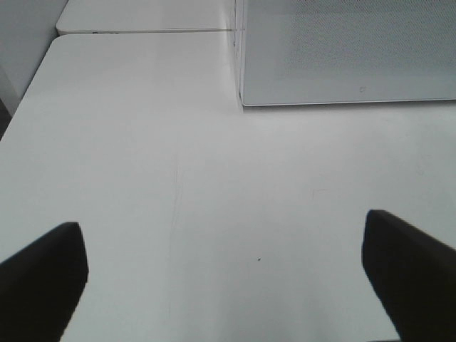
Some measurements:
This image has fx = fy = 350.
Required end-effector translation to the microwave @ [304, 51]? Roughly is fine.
Right by 11 centimeters, then up by 4 centimeters, then forward by 37 centimeters.
